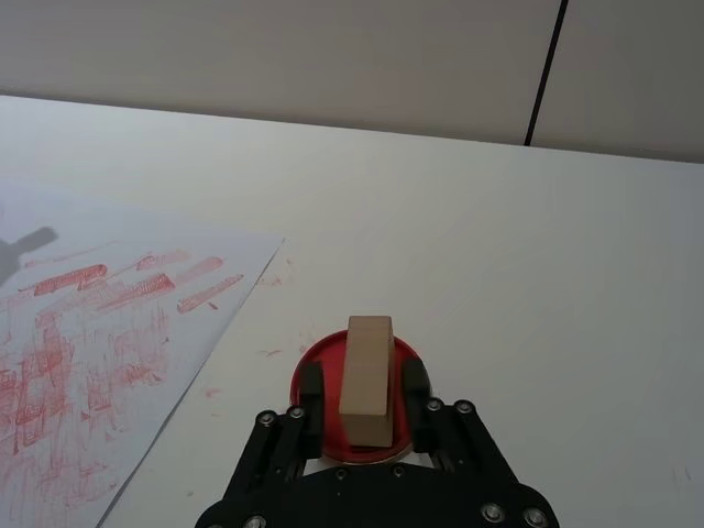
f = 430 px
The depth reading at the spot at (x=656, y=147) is 0.325 m.
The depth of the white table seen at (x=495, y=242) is 0.275 m.
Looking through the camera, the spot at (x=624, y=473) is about 0.176 m away.
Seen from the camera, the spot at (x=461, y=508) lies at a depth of 0.098 m.
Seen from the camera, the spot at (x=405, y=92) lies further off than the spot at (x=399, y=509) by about 0.247 m.
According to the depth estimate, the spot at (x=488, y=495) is 0.102 m from the camera.
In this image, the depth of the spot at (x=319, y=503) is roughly 0.102 m.
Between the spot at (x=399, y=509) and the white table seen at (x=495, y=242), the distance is 0.206 m.
